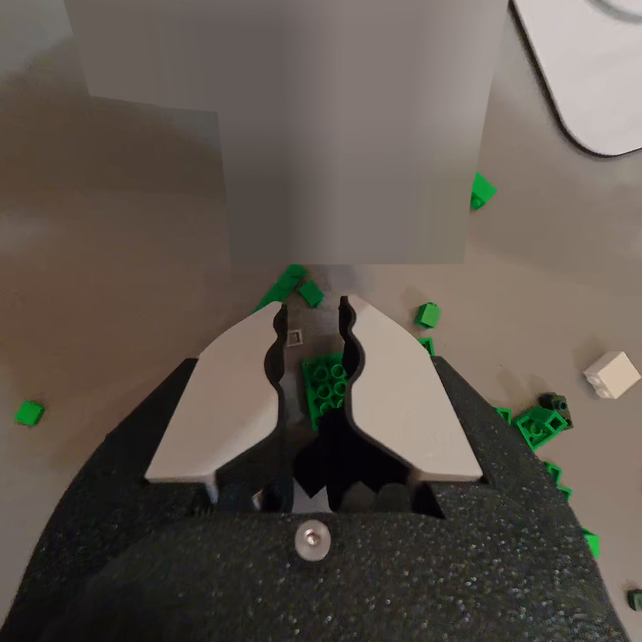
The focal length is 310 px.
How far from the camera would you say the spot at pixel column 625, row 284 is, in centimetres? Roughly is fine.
17
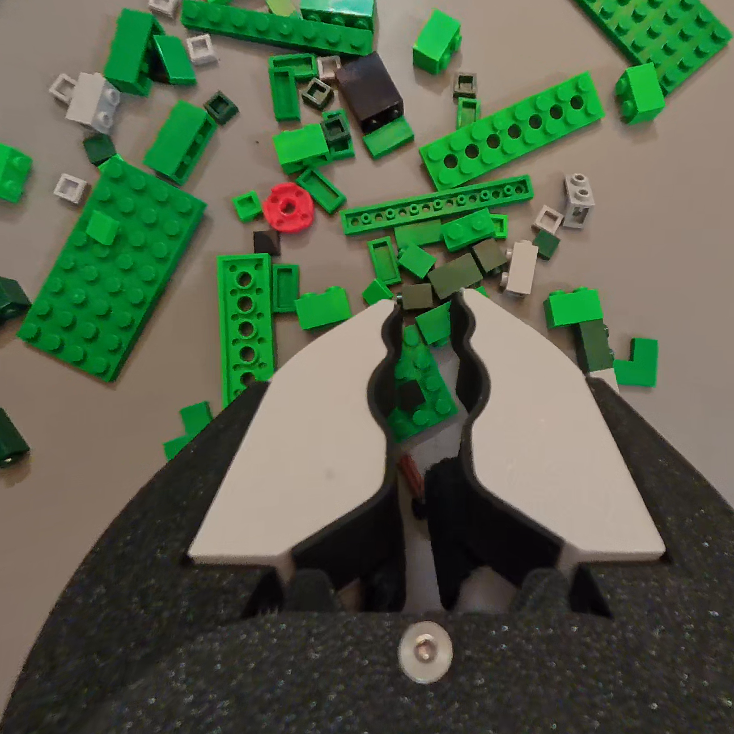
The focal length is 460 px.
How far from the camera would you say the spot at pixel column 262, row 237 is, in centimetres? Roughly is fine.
15
